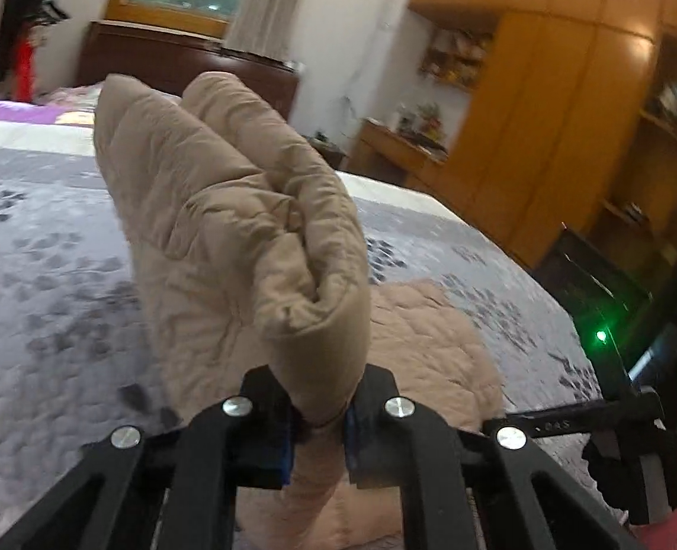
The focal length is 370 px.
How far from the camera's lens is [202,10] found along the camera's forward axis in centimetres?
216.1

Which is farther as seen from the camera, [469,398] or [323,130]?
[323,130]

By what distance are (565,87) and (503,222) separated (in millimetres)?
875

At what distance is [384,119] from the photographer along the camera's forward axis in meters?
3.27

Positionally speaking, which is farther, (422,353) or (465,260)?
(465,260)

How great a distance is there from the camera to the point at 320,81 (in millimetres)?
2847

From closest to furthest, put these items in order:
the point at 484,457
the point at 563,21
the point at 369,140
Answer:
the point at 484,457 → the point at 563,21 → the point at 369,140

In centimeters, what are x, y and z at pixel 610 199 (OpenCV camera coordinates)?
(137.8, -35.1, 142.5)

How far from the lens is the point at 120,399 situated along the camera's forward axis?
0.23 m

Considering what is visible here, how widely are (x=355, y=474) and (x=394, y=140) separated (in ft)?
9.76

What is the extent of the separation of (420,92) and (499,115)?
5.075 ft

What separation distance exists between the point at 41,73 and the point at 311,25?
88.79 inches

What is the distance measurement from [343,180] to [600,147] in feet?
4.64

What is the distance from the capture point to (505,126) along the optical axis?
1.88 meters

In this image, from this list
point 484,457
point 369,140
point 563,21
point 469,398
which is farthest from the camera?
point 369,140

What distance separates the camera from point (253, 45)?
2.38 meters

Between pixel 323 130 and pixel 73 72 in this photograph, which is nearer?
pixel 73 72

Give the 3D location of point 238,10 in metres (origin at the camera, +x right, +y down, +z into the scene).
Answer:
(-0.739, -2.013, 2.159)

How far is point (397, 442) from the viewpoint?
7.4cm

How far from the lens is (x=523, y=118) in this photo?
5.797ft

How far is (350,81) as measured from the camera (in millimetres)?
2964

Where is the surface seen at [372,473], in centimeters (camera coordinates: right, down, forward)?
(0.8, 4.2, 6.8)

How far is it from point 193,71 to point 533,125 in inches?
95.12
